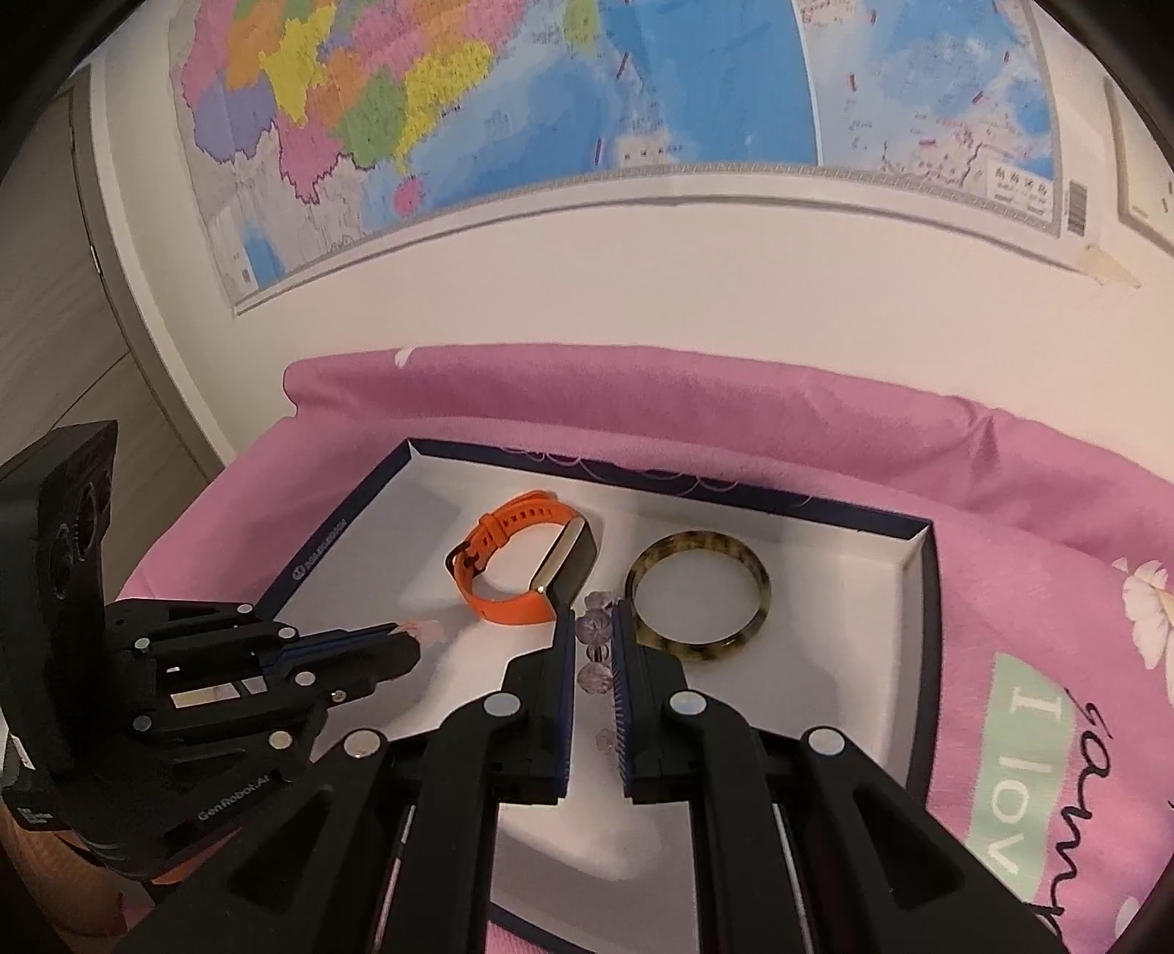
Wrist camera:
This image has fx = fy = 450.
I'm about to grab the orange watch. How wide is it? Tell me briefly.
Roughly 6.7 cm.
